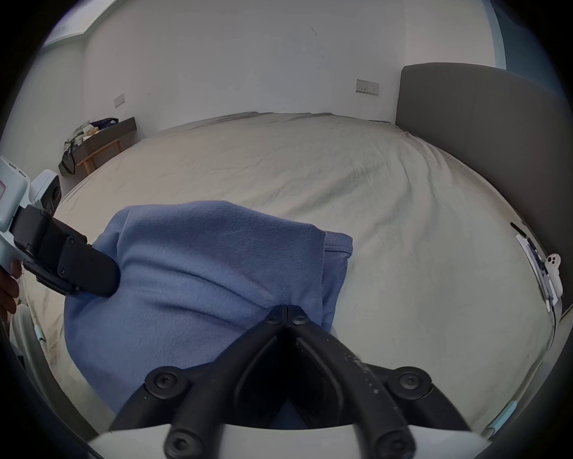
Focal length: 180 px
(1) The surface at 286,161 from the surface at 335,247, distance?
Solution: Roughly 9.5 inches
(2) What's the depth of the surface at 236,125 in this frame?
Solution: Roughly 28.3 inches
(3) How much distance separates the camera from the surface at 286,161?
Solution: Roughly 13.0 inches
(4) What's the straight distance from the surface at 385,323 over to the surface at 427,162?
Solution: Roughly 20.7 inches
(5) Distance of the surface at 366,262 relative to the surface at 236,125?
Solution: Roughly 32.6 inches
